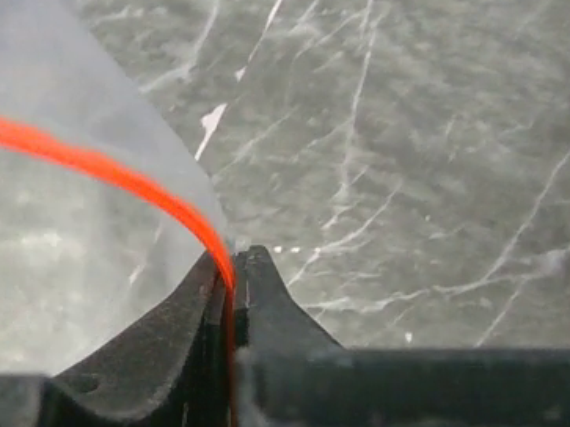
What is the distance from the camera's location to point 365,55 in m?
0.46

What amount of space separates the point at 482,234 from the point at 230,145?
0.17 m

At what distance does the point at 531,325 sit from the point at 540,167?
10.5cm

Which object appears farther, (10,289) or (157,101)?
(157,101)

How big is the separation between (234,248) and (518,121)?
21.2cm

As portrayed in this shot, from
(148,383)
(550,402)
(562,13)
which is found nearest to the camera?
(550,402)

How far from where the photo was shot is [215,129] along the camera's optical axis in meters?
0.43

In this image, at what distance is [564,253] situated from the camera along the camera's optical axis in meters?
0.44

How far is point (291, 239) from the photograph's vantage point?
0.42 m

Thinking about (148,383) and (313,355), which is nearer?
(313,355)

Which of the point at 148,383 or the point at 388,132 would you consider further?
the point at 388,132

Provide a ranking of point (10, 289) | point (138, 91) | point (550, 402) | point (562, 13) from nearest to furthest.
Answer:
1. point (550, 402)
2. point (10, 289)
3. point (138, 91)
4. point (562, 13)

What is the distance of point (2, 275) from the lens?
0.39 meters

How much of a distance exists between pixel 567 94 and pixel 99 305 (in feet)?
1.12

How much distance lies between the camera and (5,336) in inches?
14.91

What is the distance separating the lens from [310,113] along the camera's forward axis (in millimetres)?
440

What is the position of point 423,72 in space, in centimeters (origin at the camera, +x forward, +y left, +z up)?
(46.0, -9.3, 9.5)

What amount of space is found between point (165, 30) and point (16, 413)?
0.43 m

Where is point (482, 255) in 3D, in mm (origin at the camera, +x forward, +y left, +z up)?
(434, -124, -26)

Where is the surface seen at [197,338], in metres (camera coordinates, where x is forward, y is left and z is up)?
(0.096, 0.012, -0.017)

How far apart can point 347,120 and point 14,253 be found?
221 mm

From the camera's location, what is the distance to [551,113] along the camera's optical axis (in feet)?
1.53

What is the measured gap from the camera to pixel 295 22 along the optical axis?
0.46 meters
